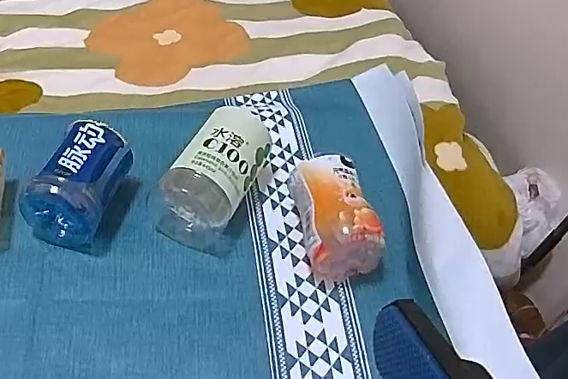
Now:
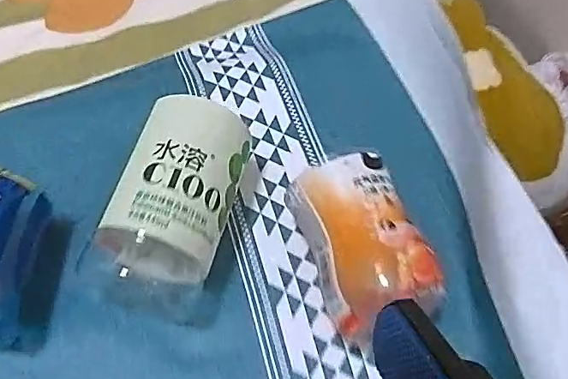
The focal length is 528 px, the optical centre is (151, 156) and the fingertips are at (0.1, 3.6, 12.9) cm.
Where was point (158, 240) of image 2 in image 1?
[208, 178]
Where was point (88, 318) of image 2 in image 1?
[142, 240]
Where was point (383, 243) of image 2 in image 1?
[346, 203]
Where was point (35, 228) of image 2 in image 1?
[118, 175]
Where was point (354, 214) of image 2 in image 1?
[330, 188]
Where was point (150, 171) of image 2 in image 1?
[208, 141]
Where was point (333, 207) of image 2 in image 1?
[318, 182]
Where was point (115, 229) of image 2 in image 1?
[181, 168]
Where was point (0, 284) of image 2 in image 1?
[95, 195]
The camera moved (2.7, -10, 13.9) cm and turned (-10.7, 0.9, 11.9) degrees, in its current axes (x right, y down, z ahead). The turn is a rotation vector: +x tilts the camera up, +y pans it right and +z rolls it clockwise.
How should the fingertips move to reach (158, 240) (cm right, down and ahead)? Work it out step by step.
In image 1: (208, 178)
Lens distortion: small
Corrected for the turn = (208, 178) rotated by (10.7, -0.9, -11.9) degrees = (193, 68)
Parallax in y = 68 - 240 = -172 px
Pixels from centre = 68 - 156 = -88 px
Depth = (focal length * move down - pixels from centre * move ahead) / parallax = (528 * (-10) - (-88) * 13.9) / (-172) = (-5280 - (-1223.2)) / (-172) = -4056.8 / (-172) = 23.6 cm
Right of the camera = (x - centre x) * depth / focal length = (158 - 151) * 23.6 / 528 = 0.3 cm
Down from the camera = (y - centre y) * depth / focal length = (240 - 156) * 23.6 / 528 = 3.8 cm
From the fingertips = (right, down, depth) - fingertips = (0.3, 3.8, 23.6) - (0.1, 3.6, 12.9) = (0.2, 0.2, 10.7) cm
Between the fingers? no
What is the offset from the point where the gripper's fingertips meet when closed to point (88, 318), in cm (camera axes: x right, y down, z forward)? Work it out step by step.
In image 1: (142, 240)
Lens distortion: small
Corrected for the turn = (142, 240) rotated by (10.7, -0.9, -11.9) degrees = (141, 142)
Parallax in y = 142 - 318 = -176 px
Pixels from centre = 142 - 156 = -14 px
Depth = (focal length * move down - pixels from centre * move ahead) / parallax = (528 * (-10) - (-14) * 13.9) / (-176) = (-5280 - (-194.6)) / (-176) = -5085.4 / (-176) = 28.9 cm
Right of the camera ≈ -3.6 cm
Down from the camera ≈ 9.2 cm
From the fingertips = (right, down, depth) - fingertips = (-3.6, 9.2, 28.9) - (0.1, 3.6, 12.9) = (-3.7, 5.6, 16.0) cm
Between the fingers? no
